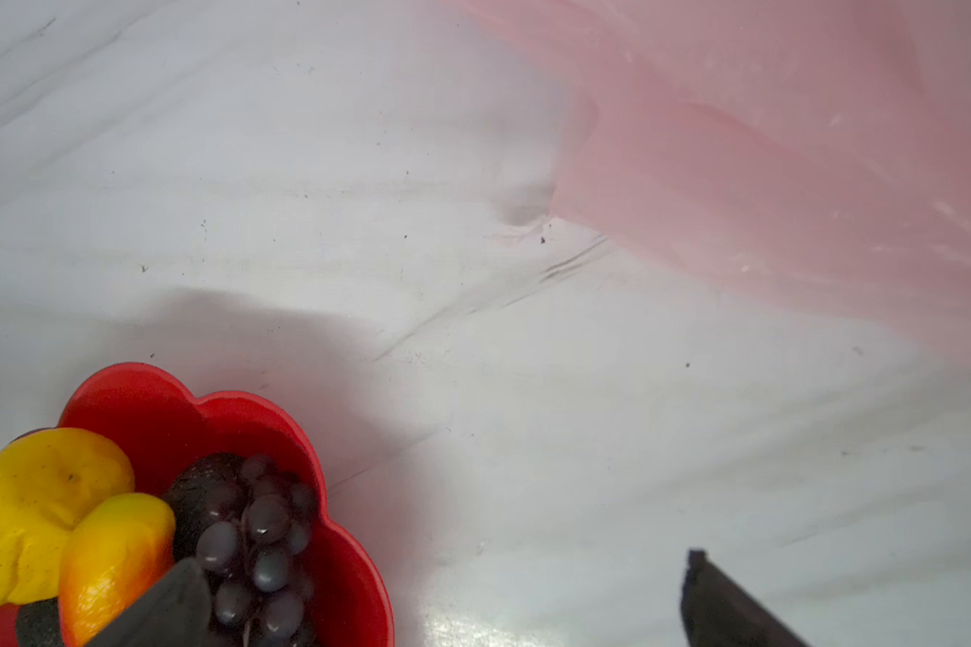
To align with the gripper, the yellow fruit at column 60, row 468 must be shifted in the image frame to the right.
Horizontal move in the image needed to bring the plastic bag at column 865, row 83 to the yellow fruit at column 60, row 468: left.
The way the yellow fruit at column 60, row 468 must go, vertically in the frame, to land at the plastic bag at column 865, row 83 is up.
